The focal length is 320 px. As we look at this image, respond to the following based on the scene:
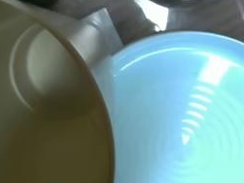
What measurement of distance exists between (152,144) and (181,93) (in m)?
0.050

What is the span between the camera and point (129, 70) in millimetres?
255

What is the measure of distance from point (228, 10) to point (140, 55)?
87 millimetres

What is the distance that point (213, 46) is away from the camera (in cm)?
24.4

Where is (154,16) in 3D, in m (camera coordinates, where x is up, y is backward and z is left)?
(0.063, -0.268, -0.027)

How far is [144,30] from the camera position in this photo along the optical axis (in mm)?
269

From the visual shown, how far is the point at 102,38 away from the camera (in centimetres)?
26.2

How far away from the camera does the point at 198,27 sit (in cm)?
27.1

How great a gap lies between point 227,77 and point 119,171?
11.9 cm

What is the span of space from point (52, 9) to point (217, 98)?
155mm

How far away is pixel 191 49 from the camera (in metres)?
0.247

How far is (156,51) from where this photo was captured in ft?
0.808

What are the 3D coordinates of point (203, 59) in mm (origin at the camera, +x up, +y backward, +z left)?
(25, -254, -63)

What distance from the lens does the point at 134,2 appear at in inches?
10.41

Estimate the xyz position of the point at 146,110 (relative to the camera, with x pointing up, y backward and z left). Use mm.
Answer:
(-16, -270, -20)

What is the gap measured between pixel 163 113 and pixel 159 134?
1.9cm

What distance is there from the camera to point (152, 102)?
0.881 feet

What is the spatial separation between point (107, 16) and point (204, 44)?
8.2cm
